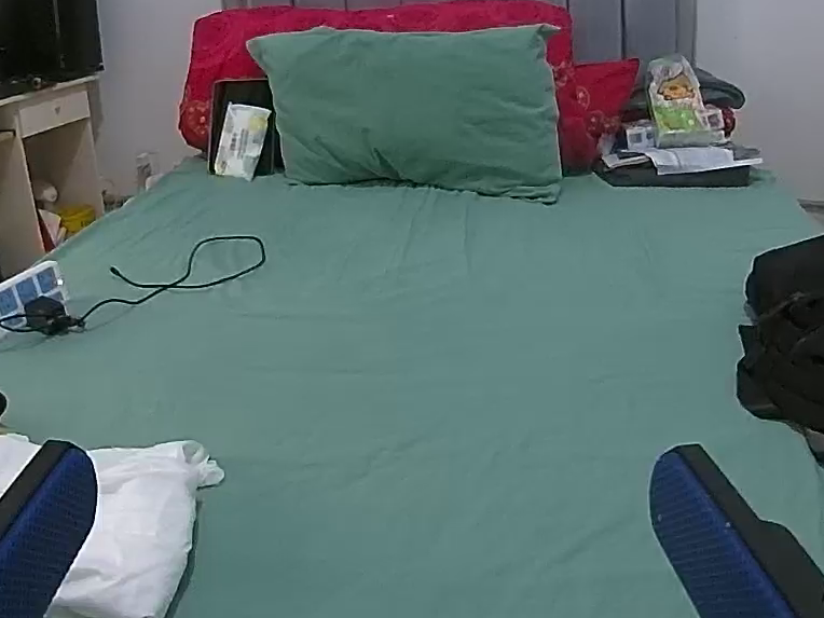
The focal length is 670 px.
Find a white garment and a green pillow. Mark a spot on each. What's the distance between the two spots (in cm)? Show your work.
White garment: pixel (124, 577), depth ~ 43.4 cm
Green pillow: pixel (461, 110), depth ~ 131.9 cm
Offset in the image plane ~ 65.3 cm
Depth offset = 131.9 - 43.4 = 88.5 cm
Total distance = sqrt(offset in the image plane**2 + depth offset**2) = sqrt(65.3**2 + 88.5**2) = 110.0 cm
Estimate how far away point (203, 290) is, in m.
1.003
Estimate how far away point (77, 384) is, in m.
0.762
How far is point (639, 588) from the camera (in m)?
0.442
